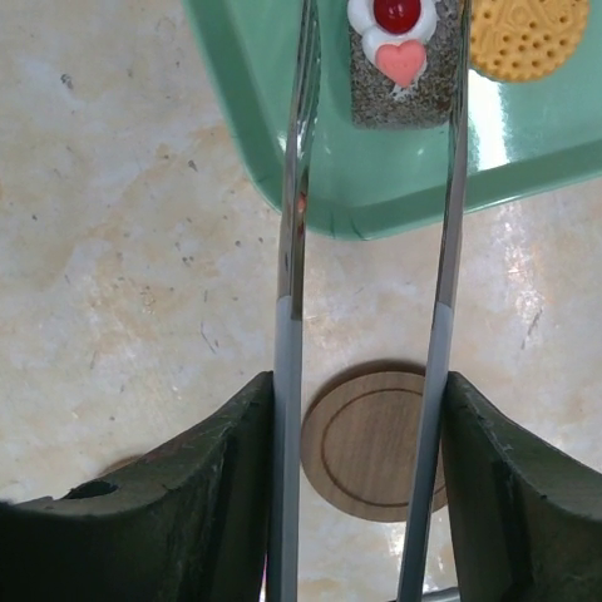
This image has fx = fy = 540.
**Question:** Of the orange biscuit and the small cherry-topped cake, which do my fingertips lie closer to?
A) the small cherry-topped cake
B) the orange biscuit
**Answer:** A

